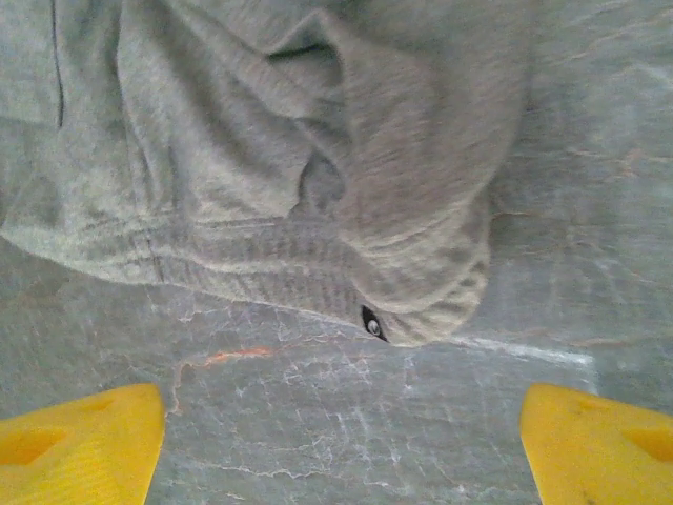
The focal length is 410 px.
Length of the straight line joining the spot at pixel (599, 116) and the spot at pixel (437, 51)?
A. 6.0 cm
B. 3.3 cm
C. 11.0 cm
A

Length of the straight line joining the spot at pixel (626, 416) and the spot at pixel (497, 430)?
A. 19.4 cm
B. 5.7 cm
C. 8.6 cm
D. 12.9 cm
D

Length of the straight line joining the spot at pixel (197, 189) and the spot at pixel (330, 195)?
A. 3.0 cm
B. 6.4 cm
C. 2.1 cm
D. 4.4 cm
B

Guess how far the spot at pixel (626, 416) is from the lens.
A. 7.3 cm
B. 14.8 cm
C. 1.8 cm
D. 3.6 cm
A

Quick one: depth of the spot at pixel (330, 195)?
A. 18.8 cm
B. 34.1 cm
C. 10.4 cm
A

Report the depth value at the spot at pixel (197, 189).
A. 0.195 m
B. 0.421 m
A

